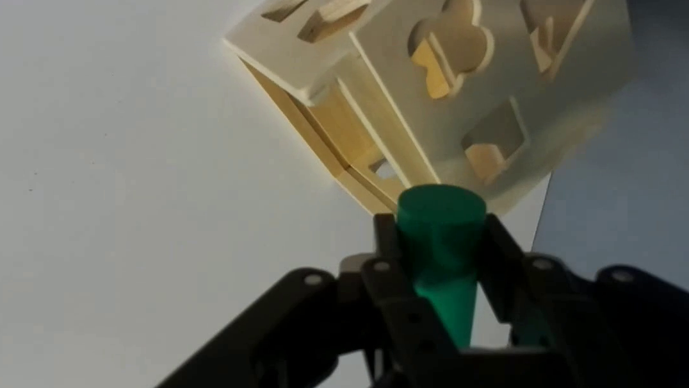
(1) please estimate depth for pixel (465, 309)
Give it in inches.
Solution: about 6.3 in
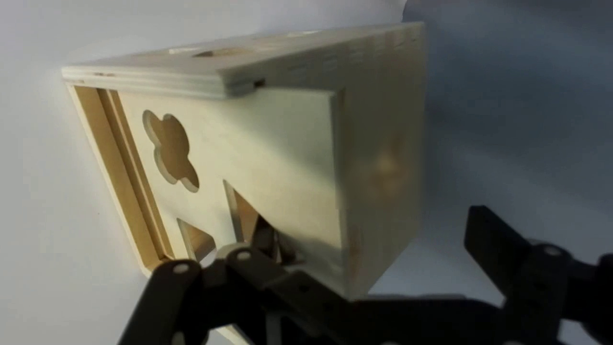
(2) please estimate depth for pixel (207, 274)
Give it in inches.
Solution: about 4.4 in
